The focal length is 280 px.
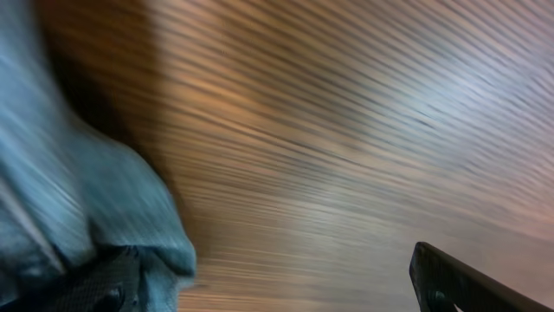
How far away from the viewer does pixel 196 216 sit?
0.353 feet

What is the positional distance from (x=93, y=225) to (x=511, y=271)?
23.2 centimetres

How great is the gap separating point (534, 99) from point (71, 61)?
156 mm

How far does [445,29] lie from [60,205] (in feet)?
0.425

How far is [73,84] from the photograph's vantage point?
75mm

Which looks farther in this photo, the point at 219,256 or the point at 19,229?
the point at 219,256

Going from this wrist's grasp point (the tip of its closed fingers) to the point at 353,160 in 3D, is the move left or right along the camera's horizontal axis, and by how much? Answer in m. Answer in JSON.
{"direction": "right", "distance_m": 0.030}

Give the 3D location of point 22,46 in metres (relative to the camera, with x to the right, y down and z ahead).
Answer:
(-0.060, -0.026, 0.066)

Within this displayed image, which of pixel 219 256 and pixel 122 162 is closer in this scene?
pixel 122 162

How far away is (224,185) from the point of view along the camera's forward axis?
10.2 cm

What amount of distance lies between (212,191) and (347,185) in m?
0.053

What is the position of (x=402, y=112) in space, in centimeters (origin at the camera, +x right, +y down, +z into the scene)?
(4.4, -1.6, 9.9)

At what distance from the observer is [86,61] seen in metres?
0.073

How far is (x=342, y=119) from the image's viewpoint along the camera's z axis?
0.096 metres

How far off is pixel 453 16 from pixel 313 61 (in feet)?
0.146

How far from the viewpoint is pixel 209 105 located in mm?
85

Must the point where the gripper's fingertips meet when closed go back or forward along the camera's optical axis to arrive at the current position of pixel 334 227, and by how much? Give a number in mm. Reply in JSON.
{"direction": "forward", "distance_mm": 30}

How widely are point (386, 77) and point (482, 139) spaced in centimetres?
5.6

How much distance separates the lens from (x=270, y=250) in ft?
0.411

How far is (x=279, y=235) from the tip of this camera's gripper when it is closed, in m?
0.026

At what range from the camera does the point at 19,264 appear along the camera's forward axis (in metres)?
0.091

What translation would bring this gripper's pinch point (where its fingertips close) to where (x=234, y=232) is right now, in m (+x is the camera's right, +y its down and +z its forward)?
(-0.017, -0.003, 0.020)

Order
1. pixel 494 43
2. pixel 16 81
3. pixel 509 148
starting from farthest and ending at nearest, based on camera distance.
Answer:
1. pixel 509 148
2. pixel 494 43
3. pixel 16 81

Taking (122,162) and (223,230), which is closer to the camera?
(122,162)

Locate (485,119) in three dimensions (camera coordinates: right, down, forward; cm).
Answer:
(8.0, -1.5, 10.7)

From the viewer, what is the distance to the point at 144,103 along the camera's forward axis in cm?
8.1

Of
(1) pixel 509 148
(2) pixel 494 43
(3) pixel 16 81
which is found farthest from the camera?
(1) pixel 509 148
